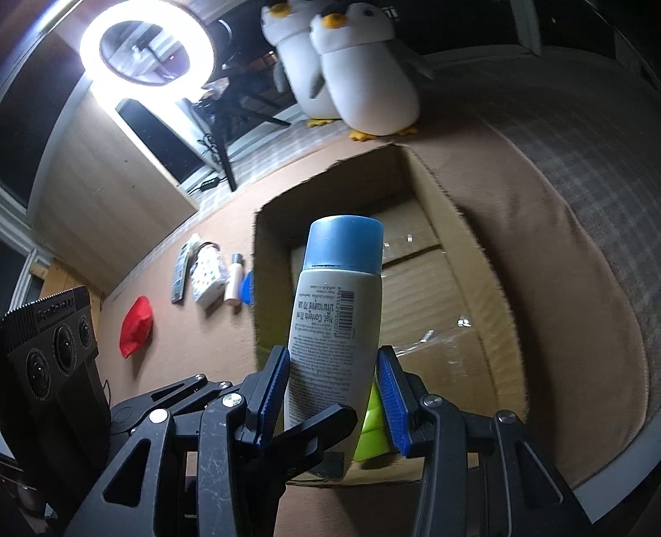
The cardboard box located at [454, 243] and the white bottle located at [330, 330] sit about 14cm from each other.
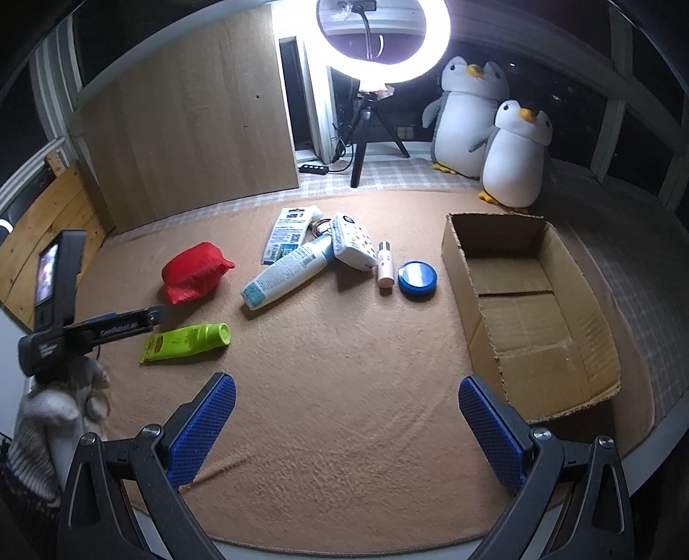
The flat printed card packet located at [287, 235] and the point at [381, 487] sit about 35cm from each other.
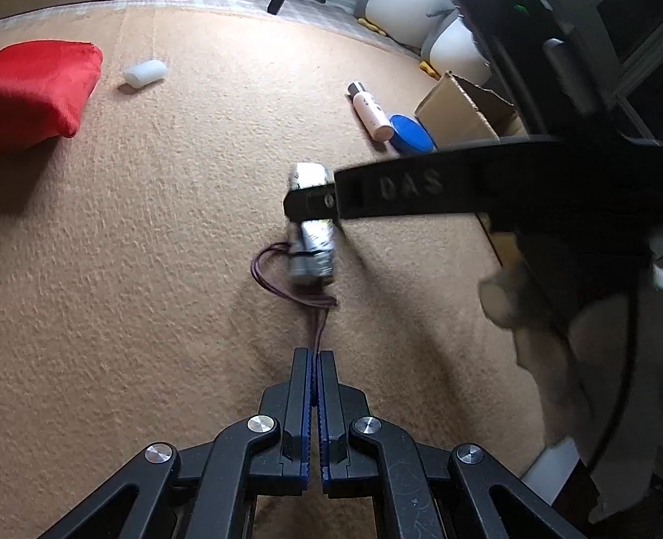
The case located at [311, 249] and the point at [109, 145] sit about 14cm from each other.
